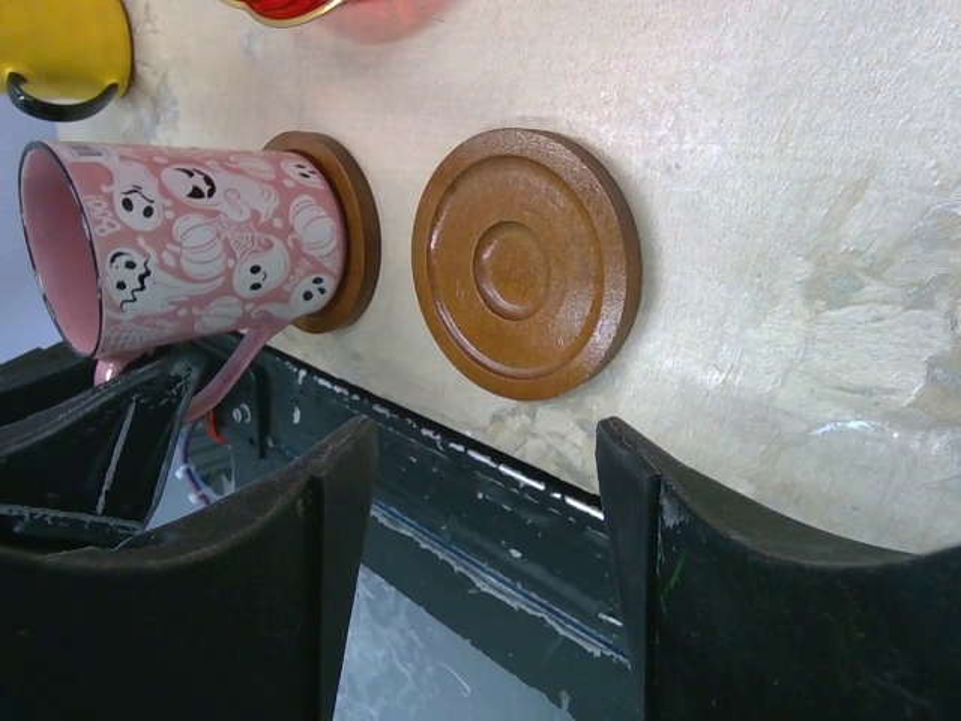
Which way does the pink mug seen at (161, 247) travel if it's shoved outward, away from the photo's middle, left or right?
left
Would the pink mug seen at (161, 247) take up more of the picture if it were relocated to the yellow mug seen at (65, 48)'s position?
no
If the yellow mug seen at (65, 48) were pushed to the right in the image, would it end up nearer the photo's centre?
yes
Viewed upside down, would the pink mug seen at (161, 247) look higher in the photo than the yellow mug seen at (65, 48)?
yes
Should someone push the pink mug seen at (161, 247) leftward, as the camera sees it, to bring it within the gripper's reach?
no
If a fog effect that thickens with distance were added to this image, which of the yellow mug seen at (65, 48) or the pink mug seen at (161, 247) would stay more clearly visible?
the pink mug
